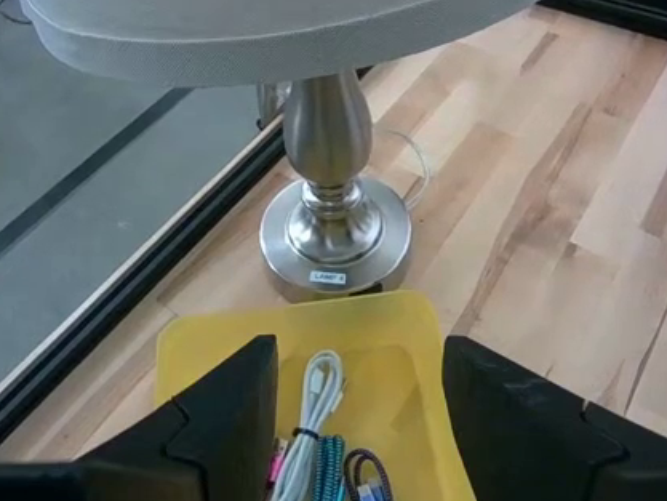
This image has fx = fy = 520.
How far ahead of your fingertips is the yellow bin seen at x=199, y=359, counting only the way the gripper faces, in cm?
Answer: 22.8 cm ahead.
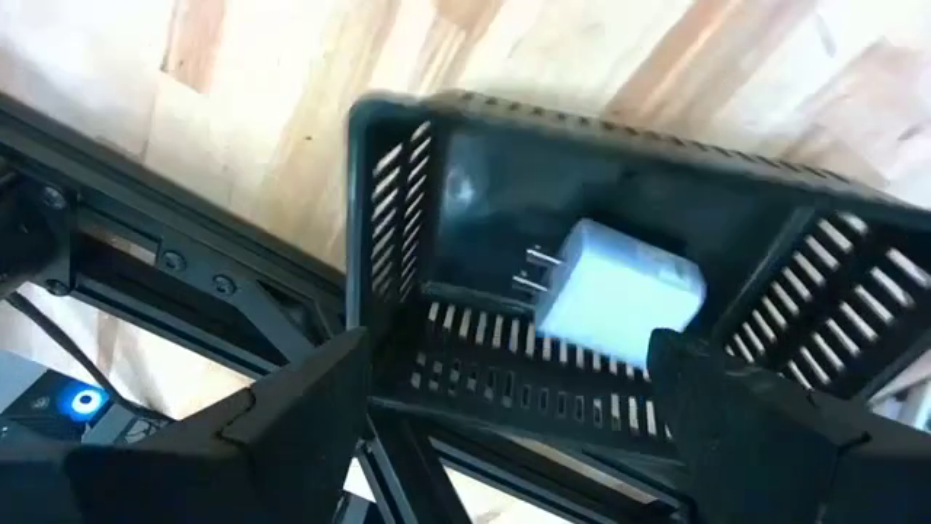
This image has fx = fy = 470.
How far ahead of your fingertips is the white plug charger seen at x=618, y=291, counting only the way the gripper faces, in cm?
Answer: 4.4 cm ahead.
